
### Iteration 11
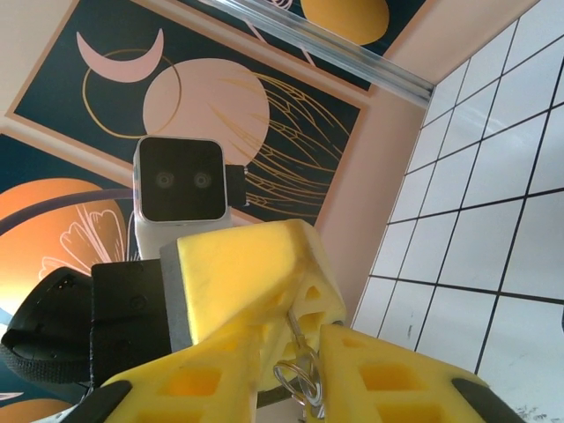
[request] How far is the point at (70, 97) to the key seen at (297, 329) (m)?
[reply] Just about 0.746 metres.
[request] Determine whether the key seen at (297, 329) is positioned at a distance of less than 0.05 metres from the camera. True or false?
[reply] false

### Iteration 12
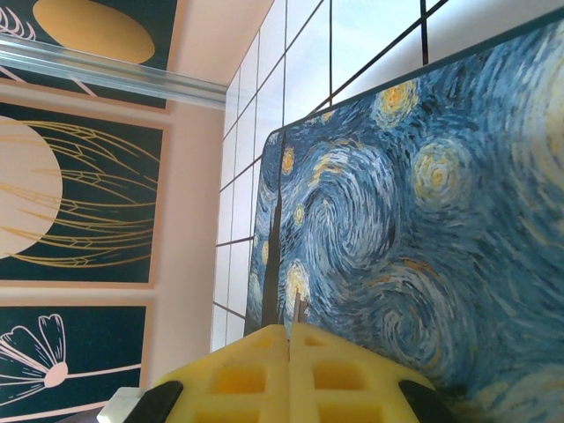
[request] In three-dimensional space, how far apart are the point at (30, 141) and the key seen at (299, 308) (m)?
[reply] About 0.691 metres apart.
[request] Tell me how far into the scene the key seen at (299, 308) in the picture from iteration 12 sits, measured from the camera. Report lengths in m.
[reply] Approximately 0.124 metres.

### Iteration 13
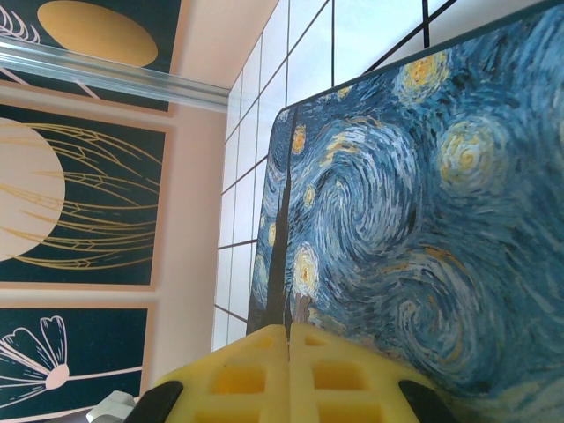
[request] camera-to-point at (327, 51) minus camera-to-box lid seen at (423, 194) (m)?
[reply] The point at (327, 51) is 0.215 metres farther back.
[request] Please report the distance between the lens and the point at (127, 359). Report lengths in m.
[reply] Its depth is about 0.626 metres.
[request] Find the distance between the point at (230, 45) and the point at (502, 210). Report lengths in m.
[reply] Approximately 0.610 metres.

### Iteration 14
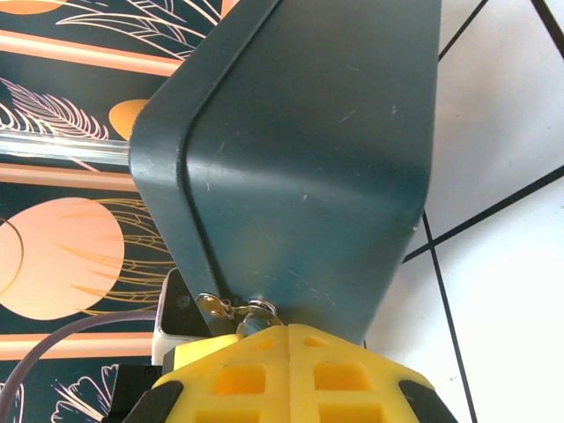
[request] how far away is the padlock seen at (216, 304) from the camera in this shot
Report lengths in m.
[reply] 0.115 metres, roughly.
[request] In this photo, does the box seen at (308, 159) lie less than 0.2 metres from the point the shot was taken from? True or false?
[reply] true
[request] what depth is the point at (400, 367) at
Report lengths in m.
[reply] 0.067 metres.

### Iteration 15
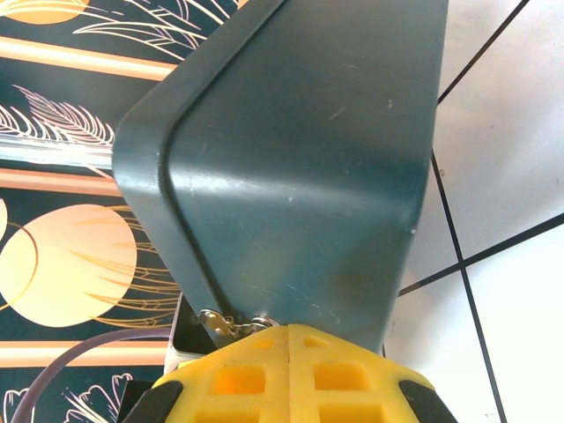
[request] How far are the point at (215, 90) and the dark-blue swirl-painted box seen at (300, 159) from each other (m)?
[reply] I'd say 0.027 metres.
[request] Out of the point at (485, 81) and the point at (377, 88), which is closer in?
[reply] the point at (377, 88)
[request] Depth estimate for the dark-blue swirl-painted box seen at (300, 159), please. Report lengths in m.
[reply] 0.064 metres, roughly.
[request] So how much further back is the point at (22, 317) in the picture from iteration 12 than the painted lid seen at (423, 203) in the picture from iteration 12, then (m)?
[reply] The point at (22, 317) in the picture from iteration 12 is 0.500 metres farther back.
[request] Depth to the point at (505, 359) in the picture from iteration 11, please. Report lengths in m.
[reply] About 0.288 metres from the camera.
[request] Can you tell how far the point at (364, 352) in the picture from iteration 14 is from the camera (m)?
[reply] 0.073 metres, roughly.
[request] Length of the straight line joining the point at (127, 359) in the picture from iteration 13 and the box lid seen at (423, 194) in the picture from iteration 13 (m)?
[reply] They're about 0.683 metres apart.
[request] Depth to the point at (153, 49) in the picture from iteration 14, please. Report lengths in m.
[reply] 0.581 metres.
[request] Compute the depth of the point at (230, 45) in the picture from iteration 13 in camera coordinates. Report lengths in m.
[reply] 0.588 metres.
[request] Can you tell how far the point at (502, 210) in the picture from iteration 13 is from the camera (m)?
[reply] I'd say 0.064 metres.
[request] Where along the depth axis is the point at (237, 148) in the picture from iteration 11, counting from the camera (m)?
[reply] The point at (237, 148) in the picture from iteration 11 sits about 0.702 metres away.
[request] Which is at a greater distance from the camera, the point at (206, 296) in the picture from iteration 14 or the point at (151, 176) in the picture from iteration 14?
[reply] The point at (206, 296) in the picture from iteration 14 is more distant.
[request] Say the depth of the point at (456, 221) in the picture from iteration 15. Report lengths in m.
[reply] Roughly 0.192 metres.
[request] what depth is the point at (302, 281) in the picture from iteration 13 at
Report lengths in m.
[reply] Maybe 0.128 metres.
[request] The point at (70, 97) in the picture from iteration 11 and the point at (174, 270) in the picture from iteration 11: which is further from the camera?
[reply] The more distant is the point at (70, 97) in the picture from iteration 11.
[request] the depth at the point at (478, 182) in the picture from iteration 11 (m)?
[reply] It's 0.422 metres away.
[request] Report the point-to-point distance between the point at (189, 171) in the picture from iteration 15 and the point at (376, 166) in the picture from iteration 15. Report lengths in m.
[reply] My estimate is 0.034 metres.
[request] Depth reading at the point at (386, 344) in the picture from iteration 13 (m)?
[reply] Somewhere near 0.086 metres.
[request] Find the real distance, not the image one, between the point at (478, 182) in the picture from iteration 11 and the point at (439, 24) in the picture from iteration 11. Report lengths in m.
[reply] My estimate is 0.340 metres.
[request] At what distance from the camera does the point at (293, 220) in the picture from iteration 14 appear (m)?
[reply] Close to 0.081 metres.
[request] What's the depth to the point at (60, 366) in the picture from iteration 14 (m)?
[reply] That's 0.620 metres.
